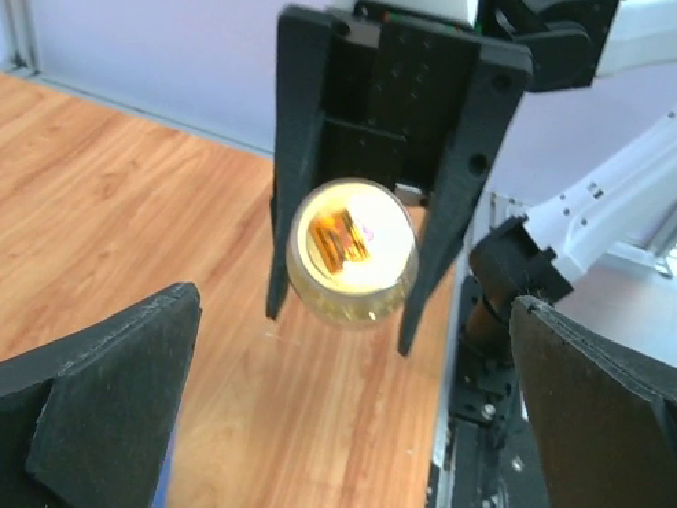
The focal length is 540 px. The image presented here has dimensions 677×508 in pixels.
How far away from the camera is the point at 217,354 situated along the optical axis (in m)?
0.503

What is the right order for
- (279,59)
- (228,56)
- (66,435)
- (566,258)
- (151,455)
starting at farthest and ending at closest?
(228,56)
(566,258)
(279,59)
(151,455)
(66,435)

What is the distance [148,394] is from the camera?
11.7cm

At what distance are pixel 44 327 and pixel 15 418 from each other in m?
0.470

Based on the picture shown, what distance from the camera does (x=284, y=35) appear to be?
0.666 feet

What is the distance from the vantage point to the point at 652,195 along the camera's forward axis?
0.427 m

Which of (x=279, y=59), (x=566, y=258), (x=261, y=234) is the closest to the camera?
(x=279, y=59)

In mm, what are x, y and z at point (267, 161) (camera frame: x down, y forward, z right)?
(-130, 749, -99)

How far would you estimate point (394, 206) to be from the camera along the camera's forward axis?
17.8 cm

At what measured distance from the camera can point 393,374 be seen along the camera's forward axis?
526 mm

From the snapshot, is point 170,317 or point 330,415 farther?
point 330,415

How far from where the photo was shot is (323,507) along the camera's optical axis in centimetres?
42.0

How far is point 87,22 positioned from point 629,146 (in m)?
0.764

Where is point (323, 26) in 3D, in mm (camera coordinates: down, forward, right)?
(-86, 199, -6)

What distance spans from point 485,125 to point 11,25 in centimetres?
87.2

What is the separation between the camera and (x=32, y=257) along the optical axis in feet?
1.775

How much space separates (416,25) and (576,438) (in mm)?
162

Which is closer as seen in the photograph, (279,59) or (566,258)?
(279,59)

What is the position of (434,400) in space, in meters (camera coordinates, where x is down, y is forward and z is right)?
(0.139, 0.513, 0.092)

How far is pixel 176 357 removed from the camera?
13.4 centimetres

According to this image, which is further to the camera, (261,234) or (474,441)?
(261,234)

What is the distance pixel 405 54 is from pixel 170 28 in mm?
671

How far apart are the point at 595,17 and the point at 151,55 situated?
692 mm
